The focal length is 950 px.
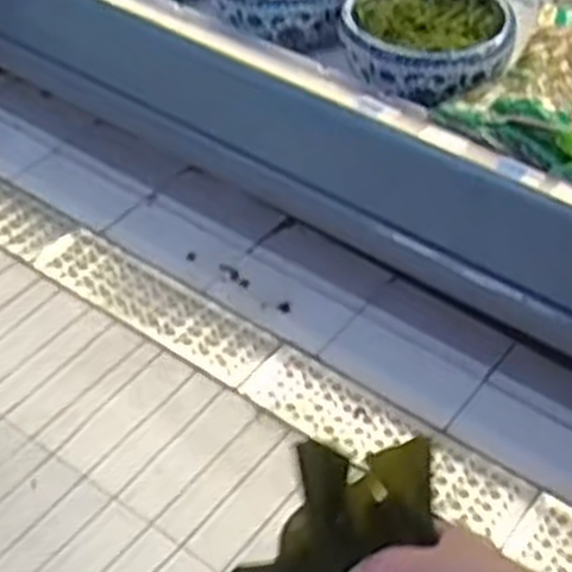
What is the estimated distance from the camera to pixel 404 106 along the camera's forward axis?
4.989 feet

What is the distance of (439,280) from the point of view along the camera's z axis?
1.628m

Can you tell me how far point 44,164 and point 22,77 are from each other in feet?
0.639

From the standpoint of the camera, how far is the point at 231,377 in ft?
5.612

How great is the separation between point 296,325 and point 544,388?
1.523ft

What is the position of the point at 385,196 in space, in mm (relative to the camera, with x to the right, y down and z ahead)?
(173, -151, 1619)

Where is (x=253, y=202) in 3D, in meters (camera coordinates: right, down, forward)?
(-0.059, -0.160, 1.870)

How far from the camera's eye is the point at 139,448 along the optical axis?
162.0 centimetres

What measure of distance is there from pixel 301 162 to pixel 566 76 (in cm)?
52.8

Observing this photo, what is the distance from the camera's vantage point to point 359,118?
1.524 metres

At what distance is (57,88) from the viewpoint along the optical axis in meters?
2.044

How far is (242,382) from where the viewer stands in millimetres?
1701

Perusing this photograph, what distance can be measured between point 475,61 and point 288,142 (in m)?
0.408

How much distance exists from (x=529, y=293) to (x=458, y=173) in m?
0.228

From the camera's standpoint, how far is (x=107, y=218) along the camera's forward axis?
1.920 meters

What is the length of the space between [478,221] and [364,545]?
107.7 centimetres

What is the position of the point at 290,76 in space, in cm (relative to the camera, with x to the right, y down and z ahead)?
(1.2, -35.2, 162.9)

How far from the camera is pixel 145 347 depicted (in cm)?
174.5
